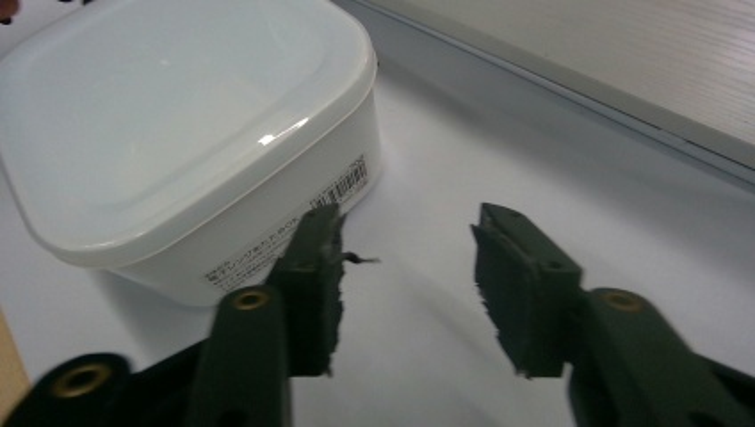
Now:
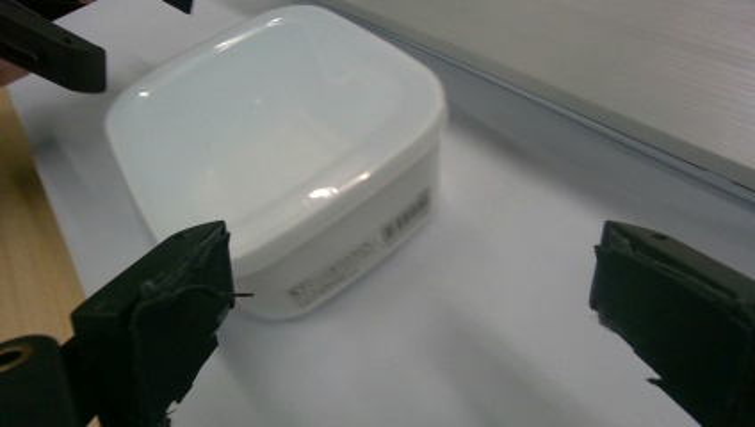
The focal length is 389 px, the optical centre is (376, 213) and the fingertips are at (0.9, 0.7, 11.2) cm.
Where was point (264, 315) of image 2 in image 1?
[186, 303]
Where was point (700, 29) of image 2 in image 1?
out of view
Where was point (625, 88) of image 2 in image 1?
[581, 42]
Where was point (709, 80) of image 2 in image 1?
[666, 33]
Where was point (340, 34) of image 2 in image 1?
out of view
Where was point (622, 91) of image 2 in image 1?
[577, 46]
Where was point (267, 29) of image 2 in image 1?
out of view
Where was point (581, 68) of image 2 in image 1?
[535, 22]
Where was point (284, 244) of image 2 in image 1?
[191, 220]
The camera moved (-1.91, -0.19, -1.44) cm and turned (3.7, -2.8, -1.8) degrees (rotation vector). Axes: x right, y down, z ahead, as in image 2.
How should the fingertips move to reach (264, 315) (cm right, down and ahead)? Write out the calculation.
Same point in image 1: (186, 303)
Lens distortion: small
Without the rotation = (186, 303) rotated by (-3.7, 2.8, 1.8) degrees = (203, 322)
Parallax in x = 203 − 264 = -61 px
Pixels from centre = 203 − 376 = -173 px
Depth = (focal length × move right − pixels from centre × move ahead) ÷ parallax = (389 × (-1.91) − (-173) × (-1.44)) ÷ (-61) = (-742.99 − 249.12) ÷ (-61) = -992.11 ÷ (-61) = 16.3 cm
Right of the camera = (x − centre x) × depth ÷ focal length = (264 − 376) × 16.3 ÷ 389 = -4.7 cm
Down from the camera = (y − centre y) × depth ÷ focal length = (315 − 213) × 16.3 ÷ 389 = 4.3 cm
Offset = (right, down, depth) − fingertips = (-4.7, 4.3, 16.3) − (0.9, 0.7, 11.2) = (-5.6, 3.6, 5.1) cm
Between the fingers? no
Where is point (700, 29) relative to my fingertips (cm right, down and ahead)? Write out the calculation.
Same point in image 1: out of view, so can't triangulate
Estimated depth ≈ 20.3 cm
Right of the camera ≈ 17.1 cm
Down from the camera ≈ -9.7 cm
Offset = (right, down, depth) − fingertips = (17.1, -9.7, 20.3) − (0.9, 0.7, 11.2) = (16.2, -10.4, 9.1) cm
Between the fingers? no
